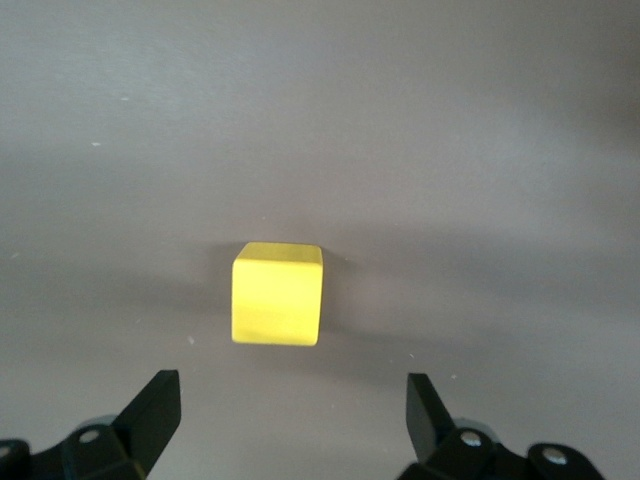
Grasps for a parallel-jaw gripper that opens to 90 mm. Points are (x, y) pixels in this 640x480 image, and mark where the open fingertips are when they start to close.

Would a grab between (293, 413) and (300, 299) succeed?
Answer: No

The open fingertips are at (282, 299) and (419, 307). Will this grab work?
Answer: No

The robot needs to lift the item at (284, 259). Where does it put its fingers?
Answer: [[224, 283], [336, 291]]

